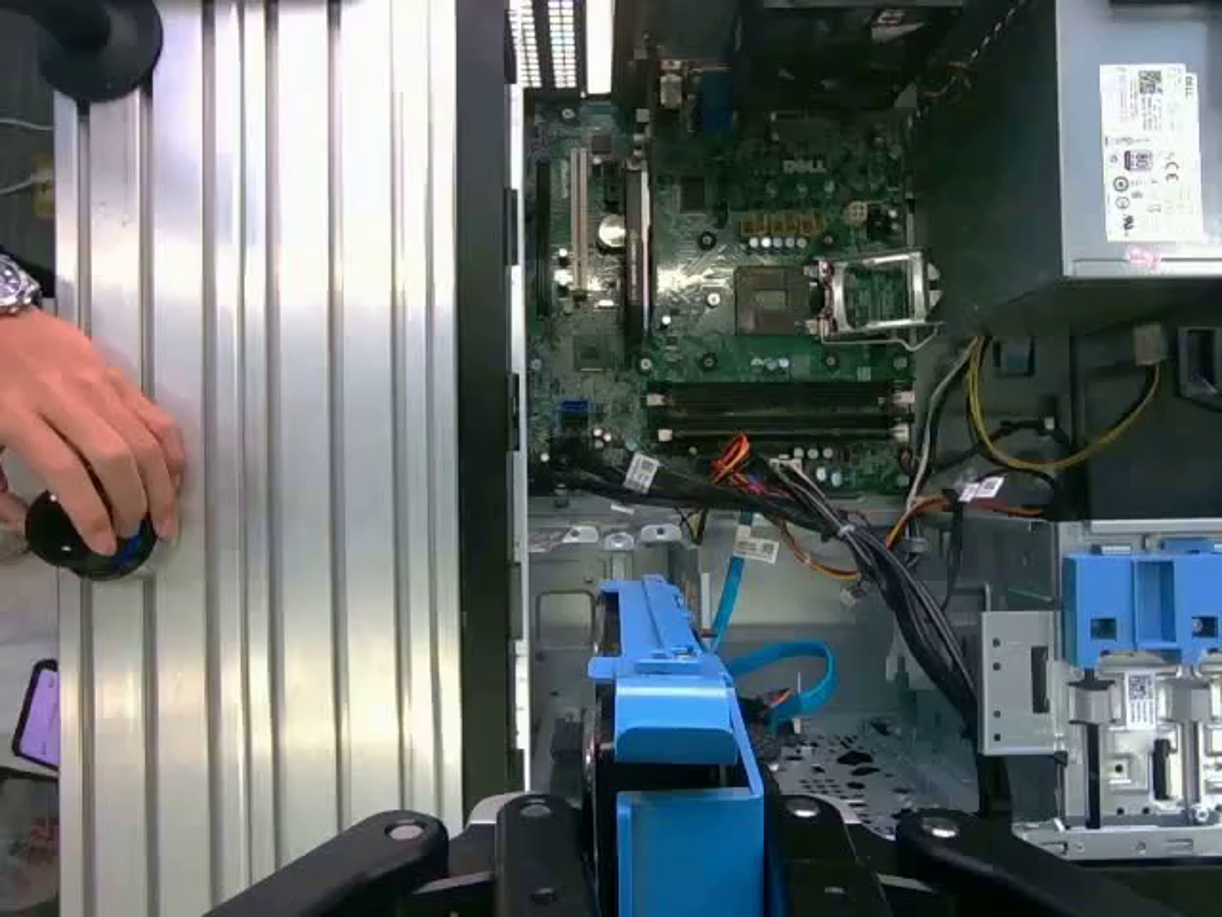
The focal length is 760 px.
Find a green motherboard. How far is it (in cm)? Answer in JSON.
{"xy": [760, 201], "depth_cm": 46.4}
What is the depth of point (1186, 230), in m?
0.327
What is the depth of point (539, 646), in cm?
46.9
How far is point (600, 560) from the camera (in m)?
0.466
